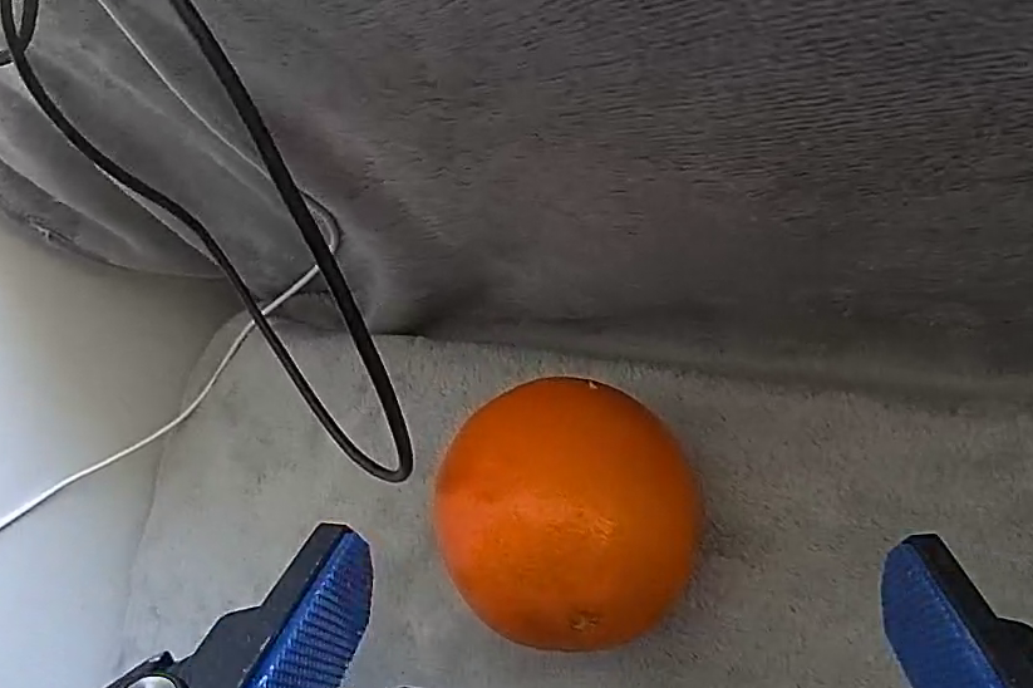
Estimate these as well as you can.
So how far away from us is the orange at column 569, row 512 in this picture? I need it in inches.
6.2

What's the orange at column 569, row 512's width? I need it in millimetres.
61

